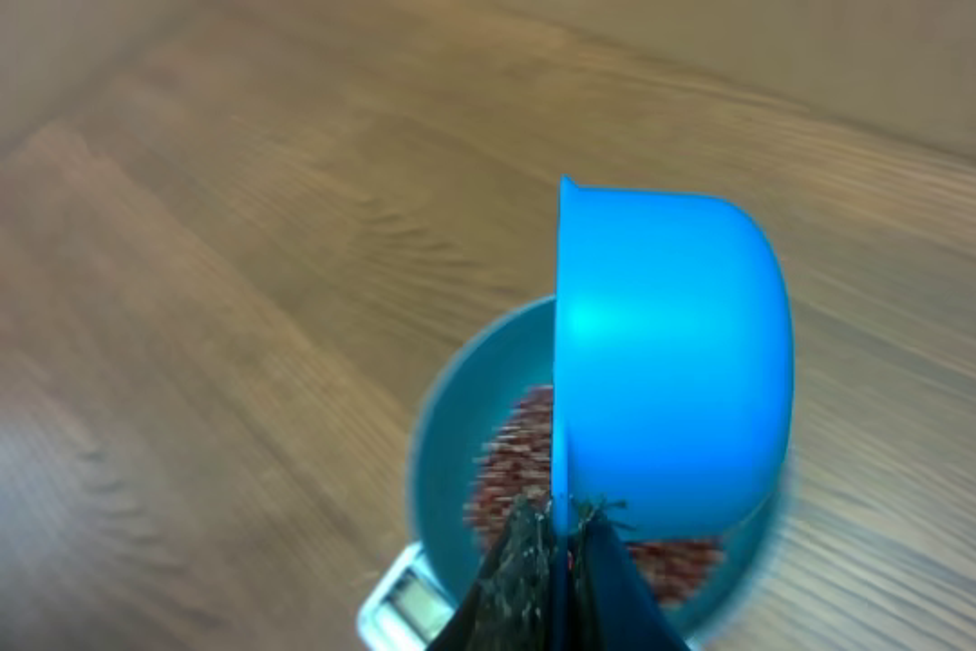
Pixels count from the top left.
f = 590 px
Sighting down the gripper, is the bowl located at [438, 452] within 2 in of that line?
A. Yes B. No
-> B.
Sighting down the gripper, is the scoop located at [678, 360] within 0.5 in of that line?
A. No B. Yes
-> A.
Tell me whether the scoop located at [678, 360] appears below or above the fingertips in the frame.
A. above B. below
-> A.
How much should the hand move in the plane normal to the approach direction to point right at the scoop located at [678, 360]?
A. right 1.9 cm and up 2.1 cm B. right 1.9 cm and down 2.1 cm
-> A.
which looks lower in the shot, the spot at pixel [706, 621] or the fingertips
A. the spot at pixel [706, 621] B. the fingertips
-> A.
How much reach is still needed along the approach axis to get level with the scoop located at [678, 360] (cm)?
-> 2.2 cm
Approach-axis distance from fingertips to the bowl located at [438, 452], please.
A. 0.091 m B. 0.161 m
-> B.
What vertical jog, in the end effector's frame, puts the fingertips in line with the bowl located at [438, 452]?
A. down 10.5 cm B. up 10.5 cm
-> A.
